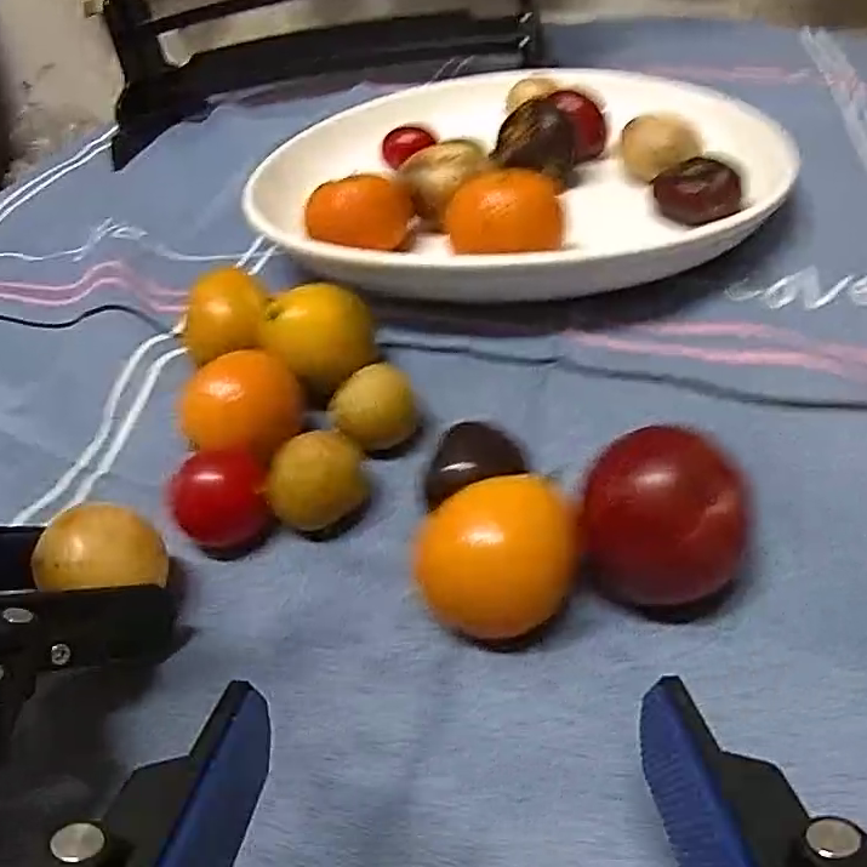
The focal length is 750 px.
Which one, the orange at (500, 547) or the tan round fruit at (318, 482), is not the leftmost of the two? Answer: the orange
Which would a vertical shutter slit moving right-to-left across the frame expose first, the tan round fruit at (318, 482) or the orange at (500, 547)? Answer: the orange
